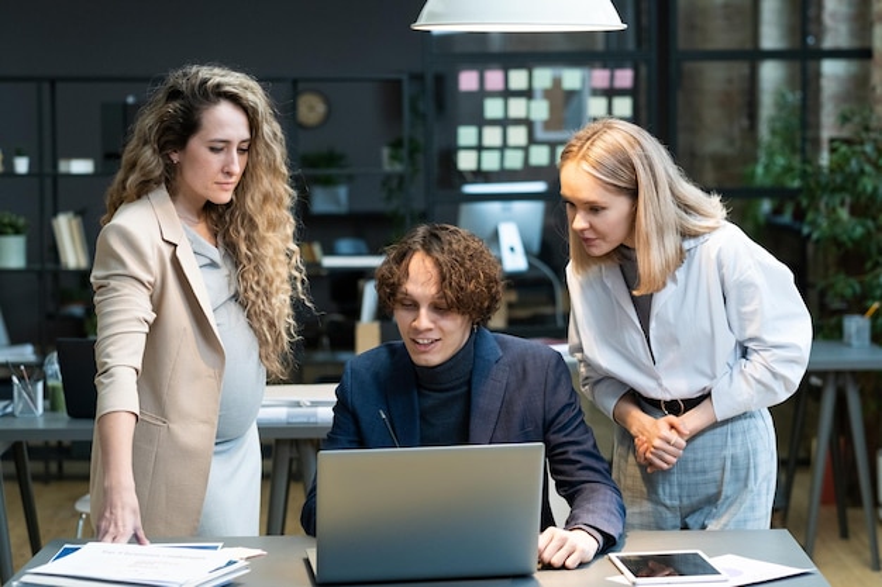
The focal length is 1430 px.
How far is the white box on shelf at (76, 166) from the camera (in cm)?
750.0
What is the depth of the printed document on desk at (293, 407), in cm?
448.0
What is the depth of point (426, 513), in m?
2.24
